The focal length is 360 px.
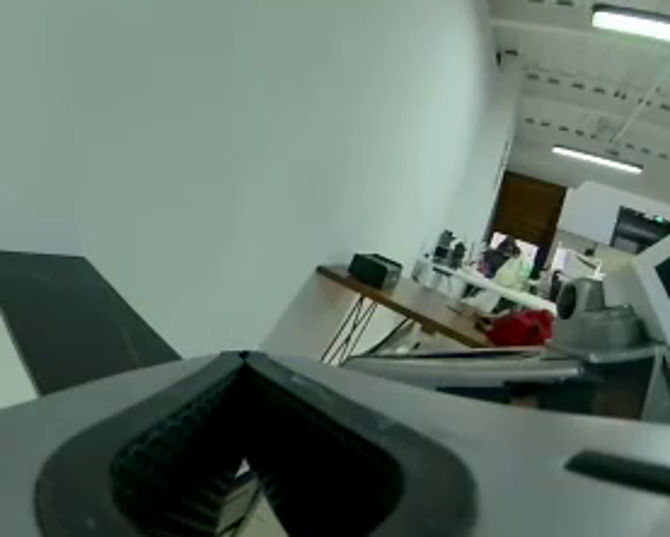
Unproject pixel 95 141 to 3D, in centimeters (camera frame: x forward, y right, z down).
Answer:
(46.6, -37.4, -19.1)

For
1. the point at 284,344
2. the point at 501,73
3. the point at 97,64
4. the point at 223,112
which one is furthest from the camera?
the point at 501,73

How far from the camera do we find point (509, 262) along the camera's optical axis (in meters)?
2.84

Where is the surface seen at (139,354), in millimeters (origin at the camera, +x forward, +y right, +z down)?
(395, -223, 111)

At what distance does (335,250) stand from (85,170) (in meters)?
1.03

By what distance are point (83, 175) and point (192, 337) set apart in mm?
541

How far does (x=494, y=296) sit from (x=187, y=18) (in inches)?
113.01

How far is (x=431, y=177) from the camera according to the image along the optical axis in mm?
2299

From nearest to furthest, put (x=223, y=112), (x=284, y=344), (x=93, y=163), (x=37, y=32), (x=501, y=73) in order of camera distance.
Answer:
1. (x=37, y=32)
2. (x=93, y=163)
3. (x=223, y=112)
4. (x=284, y=344)
5. (x=501, y=73)

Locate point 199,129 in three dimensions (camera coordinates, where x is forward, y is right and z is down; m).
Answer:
(0.642, -0.260, -0.270)

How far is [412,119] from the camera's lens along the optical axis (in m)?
1.65

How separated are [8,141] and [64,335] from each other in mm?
289

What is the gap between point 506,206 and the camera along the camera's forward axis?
520.7 centimetres

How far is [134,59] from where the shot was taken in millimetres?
457

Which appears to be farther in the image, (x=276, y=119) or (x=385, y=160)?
(x=385, y=160)

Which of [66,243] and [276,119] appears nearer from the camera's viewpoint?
[66,243]

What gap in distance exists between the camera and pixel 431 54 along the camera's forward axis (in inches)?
63.38

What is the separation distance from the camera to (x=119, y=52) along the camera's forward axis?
429 mm

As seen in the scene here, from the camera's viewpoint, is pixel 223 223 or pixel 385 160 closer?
pixel 223 223

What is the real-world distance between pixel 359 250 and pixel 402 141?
53.3 cm

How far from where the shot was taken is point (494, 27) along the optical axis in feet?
9.29

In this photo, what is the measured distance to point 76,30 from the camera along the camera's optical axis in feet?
1.16

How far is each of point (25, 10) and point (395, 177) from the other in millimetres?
1587
